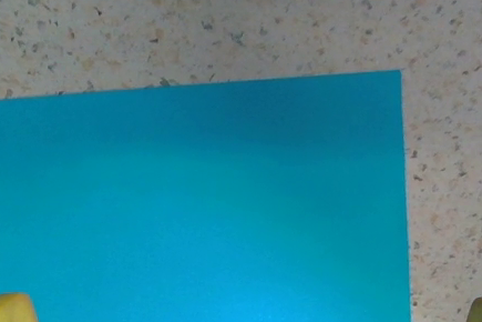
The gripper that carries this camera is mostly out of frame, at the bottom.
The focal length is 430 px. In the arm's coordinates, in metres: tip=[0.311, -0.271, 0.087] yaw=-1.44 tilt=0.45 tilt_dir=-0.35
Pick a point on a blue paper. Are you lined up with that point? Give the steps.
Blue paper: at (202, 238)
Spot straight below the gripper: (206, 234)
Error right in the image ≈ -0.001 m
Error up in the image ≈ -0.001 m
Image right, in the arm's axes = (cos(yaw), sin(yaw)) = (cos(-1.44), sin(-1.44)) = (0.130, -0.991)
Image up, in the arm's axes = (-sin(yaw), cos(yaw)) = (0.991, 0.130)
Move = error right × image right + error up × image up = -0.001 × (0.130, -0.991) + (-0.001) × (0.991, 0.130) = (-0.001, 0.001) m
Goal = tip + move = (0.311, -0.271) + (-0.001, 0.001) = (0.310, -0.270) m
Length of the move = √((-0.001)² + 0.001²) = 0.001 m
Lined up (within 0.02 m)? 0.001 < 0.02, so yes
